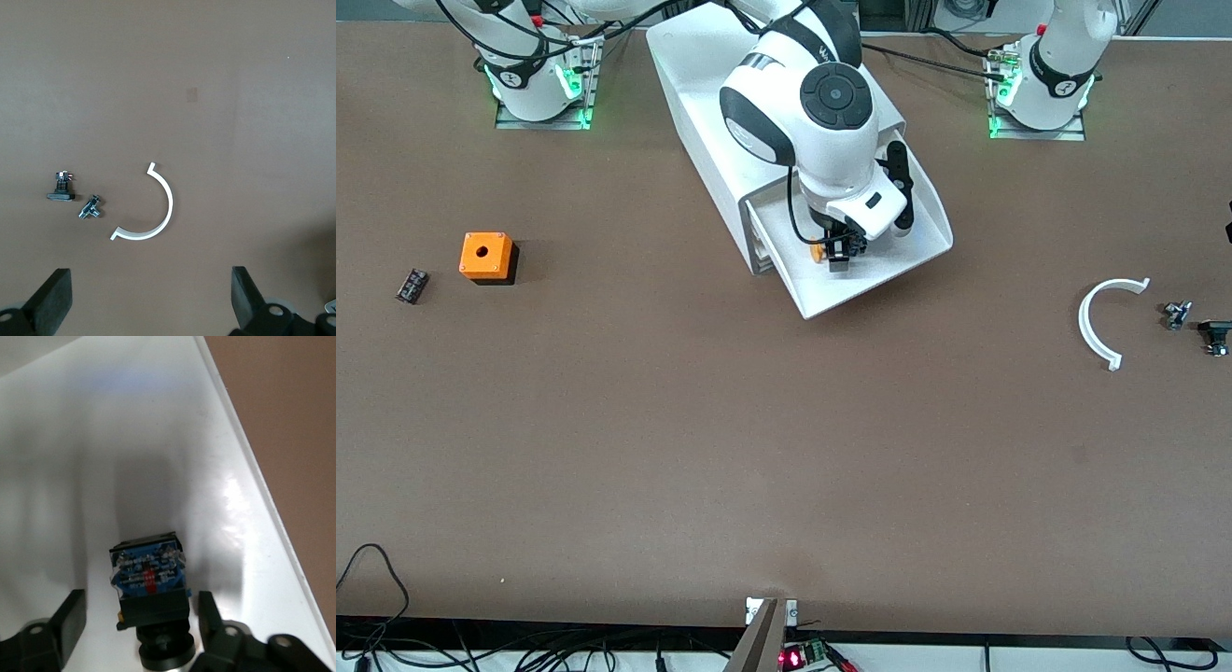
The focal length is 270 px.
**Give the depth of the button at pixel (147, 580) relative to the camera.
(a) 0.131 metres
(b) 0.092 metres**
a

**Can you measure the spot at pixel (316, 404) to the button at pixel (147, 580)?
(a) 0.385 metres
(b) 0.123 metres
(c) 0.683 metres
(d) 0.218 metres**
d

**The spot at pixel (218, 373) farther than the spot at pixel (3, 386) by?
(a) 0.062 metres
(b) 0.090 metres**
b

**Determine whether the spot at pixel (288, 550) or the spot at pixel (316, 404) is closer to the camera.
(a) the spot at pixel (288, 550)
(b) the spot at pixel (316, 404)**
a

